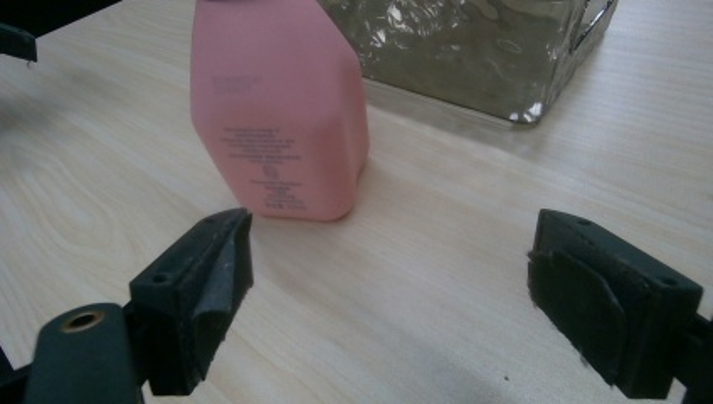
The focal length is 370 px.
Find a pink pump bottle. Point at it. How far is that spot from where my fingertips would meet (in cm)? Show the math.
Where the fingertips would meet: pixel (384, 223), depth ≈ 11.2 cm
Pink pump bottle: pixel (278, 105), depth ≈ 14.2 cm
Forward = object depth - fingertip depth = 14.2 - 11.2 = 3.0 cm
Right of the fingertips ≈ -3.9 cm
Down from the fingertips ≈ -4.4 cm
Total distance = sqrt(forward^2 + right^2 + down^2) = sqrt(3.0^2 + (-3.9)^2 + (-4.4)^2) = 6.6 cm
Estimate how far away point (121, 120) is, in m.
0.302
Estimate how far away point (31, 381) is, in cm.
4.8
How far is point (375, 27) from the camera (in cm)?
24.1
